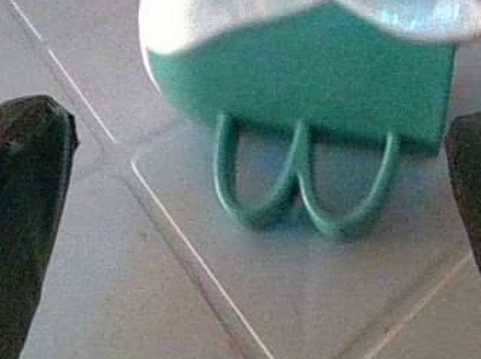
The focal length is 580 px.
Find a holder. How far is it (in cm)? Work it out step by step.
Pixel: (309, 49)
Endpoints: (151, 77), (453, 63)
Apparent size = √((453 - 151)² + (77 - 63)²) = 302 px
True size ≈ 9.5 cm
Depth = focal length · true size / apparent size = 580 · 9.5 / 302 = 18.2 cm
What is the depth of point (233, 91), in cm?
18.2
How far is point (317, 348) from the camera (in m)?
0.140
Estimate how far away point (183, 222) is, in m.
0.179
